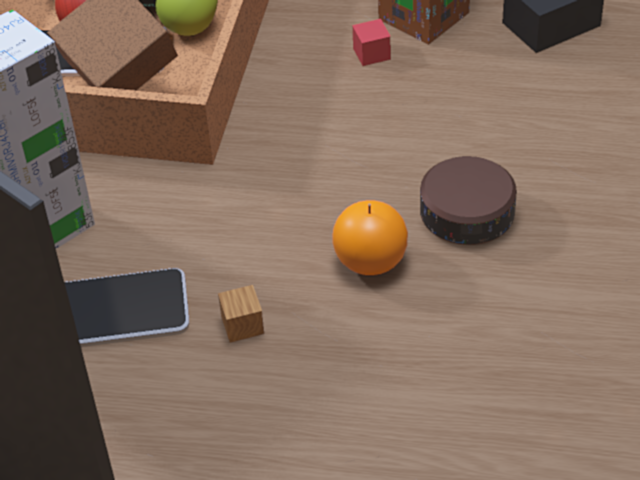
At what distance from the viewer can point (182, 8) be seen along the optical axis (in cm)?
142.0

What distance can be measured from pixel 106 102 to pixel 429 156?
0.995ft

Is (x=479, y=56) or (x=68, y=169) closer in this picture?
(x=68, y=169)

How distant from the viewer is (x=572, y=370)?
1.15m

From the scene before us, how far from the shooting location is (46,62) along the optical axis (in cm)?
114.0

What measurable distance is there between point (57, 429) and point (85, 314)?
388 mm

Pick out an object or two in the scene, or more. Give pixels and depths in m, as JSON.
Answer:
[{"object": "block", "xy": [241, 313], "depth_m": 1.167}, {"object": "cube", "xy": [371, 42], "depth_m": 1.407}]

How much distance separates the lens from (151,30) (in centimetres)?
131.4

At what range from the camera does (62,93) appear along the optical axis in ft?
3.84

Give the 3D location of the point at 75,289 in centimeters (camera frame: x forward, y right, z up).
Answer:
(122.2, -21.0, -4.3)

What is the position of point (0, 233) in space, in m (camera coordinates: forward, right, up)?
(0.701, -0.158, 0.003)

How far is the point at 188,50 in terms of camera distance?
1.45 m

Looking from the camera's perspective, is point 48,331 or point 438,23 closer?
point 48,331

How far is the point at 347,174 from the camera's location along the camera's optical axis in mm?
1319

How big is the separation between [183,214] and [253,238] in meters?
0.07

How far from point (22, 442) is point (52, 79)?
0.37 m

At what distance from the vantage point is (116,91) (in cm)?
129.8

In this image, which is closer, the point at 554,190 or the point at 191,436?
the point at 191,436
